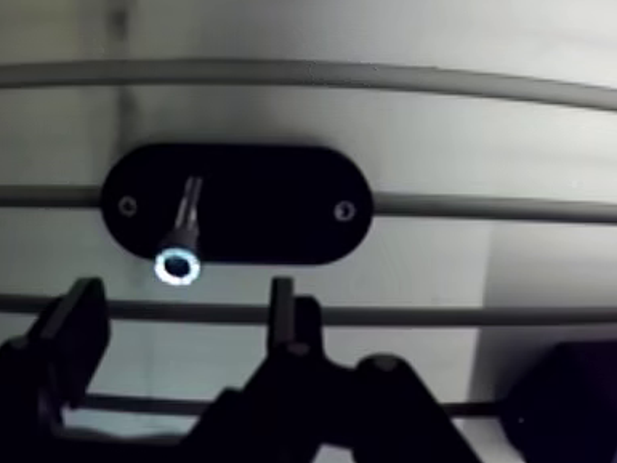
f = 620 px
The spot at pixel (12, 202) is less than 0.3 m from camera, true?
Yes.

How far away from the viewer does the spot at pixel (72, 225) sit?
Close to 239 mm.

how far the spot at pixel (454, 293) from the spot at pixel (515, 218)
Around 41 mm.

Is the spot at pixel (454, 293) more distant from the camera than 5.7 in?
Yes.

